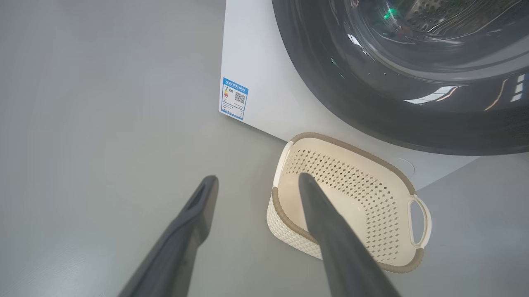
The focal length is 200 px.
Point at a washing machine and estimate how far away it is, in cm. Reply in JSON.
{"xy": [264, 62], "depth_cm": 39.2}
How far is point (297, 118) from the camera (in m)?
0.47
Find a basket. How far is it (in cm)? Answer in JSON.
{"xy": [359, 165], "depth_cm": 43.9}
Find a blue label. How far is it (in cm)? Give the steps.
Location: (234, 98)
Edges: (221, 97), (246, 101)
Span in pixels = sqrt((246 - 221)^2 + (101 - 97)^2) = 25 px
True span: about 6.4 cm
Depth = focal length * true span / span in pixels = 200 * 6.4 / 25 = 51.2 cm
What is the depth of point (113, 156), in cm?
42.4
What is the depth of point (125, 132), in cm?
46.4
